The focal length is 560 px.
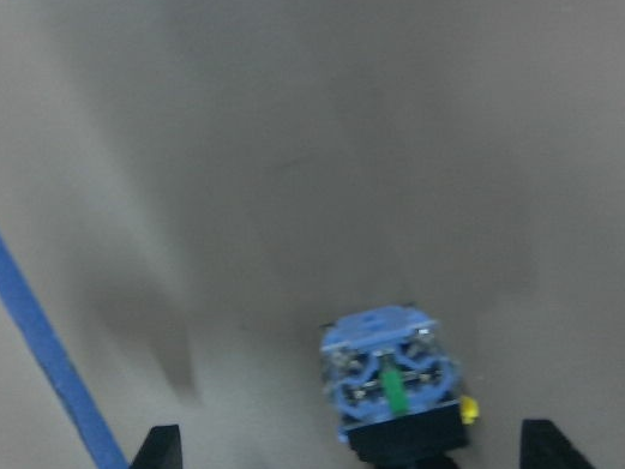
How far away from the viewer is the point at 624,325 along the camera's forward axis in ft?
0.590

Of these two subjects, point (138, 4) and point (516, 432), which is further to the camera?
point (516, 432)

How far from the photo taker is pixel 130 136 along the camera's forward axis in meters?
0.167

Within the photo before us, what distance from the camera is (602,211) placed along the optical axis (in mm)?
176

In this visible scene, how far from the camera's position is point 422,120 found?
17.0cm

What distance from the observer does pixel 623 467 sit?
18.5 centimetres

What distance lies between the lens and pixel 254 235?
0.172 m

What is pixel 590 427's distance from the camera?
0.183m

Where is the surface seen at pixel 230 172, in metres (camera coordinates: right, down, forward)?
(-0.025, -0.019, 0.169)

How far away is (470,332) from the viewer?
0.179 meters

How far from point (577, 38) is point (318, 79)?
0.260ft

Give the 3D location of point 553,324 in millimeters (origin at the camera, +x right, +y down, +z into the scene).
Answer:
(77, 29, 179)

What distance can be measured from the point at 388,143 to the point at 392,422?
81 millimetres

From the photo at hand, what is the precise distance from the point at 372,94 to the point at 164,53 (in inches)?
2.48

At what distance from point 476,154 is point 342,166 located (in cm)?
4.1

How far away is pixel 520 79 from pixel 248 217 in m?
0.092

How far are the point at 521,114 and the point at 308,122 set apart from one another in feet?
0.213

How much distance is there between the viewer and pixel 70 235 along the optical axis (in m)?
0.169

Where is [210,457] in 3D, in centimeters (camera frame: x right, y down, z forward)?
(-3.3, 7.2, 17.9)
